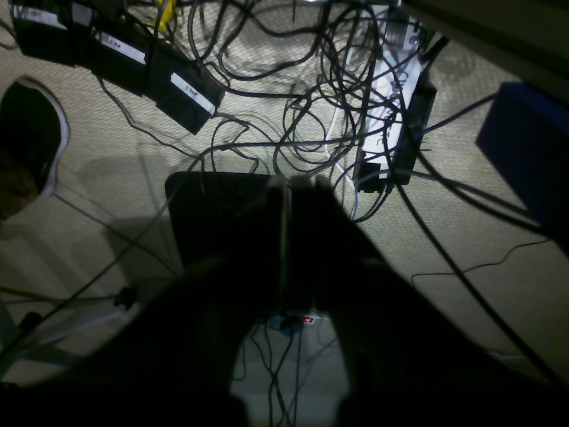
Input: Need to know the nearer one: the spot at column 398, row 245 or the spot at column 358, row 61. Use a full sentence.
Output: Of the spot at column 398, row 245 and the spot at column 358, row 61, the camera is closer to the spot at column 358, row 61.
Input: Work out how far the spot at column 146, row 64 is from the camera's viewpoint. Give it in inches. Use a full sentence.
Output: From where the picture was taken, the spot at column 146, row 64 is about 23 inches away.
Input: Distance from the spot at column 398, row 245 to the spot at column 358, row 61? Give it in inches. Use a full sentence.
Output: The spot at column 358, row 61 and the spot at column 398, row 245 are 19 inches apart.
